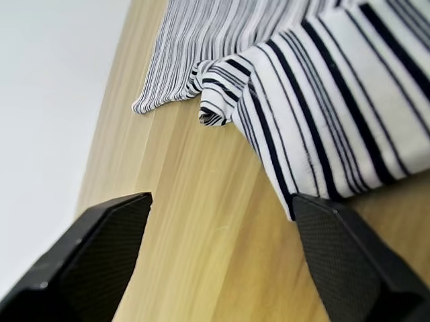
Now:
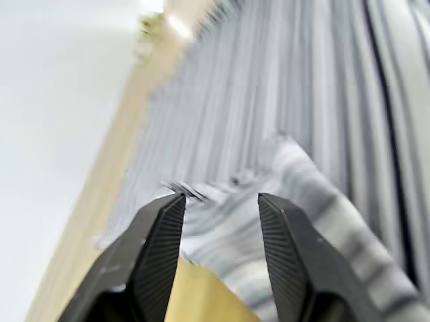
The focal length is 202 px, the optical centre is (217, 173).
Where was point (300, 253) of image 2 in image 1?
on the gripper
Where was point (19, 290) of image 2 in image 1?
[64, 174]
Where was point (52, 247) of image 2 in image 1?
[86, 138]
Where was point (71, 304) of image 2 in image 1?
on the gripper
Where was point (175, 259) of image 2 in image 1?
on the gripper
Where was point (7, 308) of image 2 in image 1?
[55, 189]
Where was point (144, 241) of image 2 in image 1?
on the gripper
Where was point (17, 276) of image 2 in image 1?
[60, 161]
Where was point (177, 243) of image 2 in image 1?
on the gripper
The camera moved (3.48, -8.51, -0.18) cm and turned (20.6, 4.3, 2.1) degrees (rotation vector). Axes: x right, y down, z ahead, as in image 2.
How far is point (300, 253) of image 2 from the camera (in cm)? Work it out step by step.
Match in image 1: it moves with the camera, so can't triangulate
Depth by eye ≈ 5.8 cm
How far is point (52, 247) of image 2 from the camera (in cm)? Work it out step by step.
Match in image 1: (86, 138)
Lens distortion: small
With the camera's turn undone = (86, 138) rotated by (-20.6, -4.3, -2.1) degrees = (62, 217)
Shift in y = 217 - 247 = -30 px
Pixels from centre = 217 - 173 = 44 px
Depth = (focal length · move down - pixels from centre · move ahead) / shift = (202 · (-8.51) - 44 · (-0.18)) / (-30) = (-1719.02 - (-7.92)) / (-30) = -1711.1 / (-30) = 57.0 cm
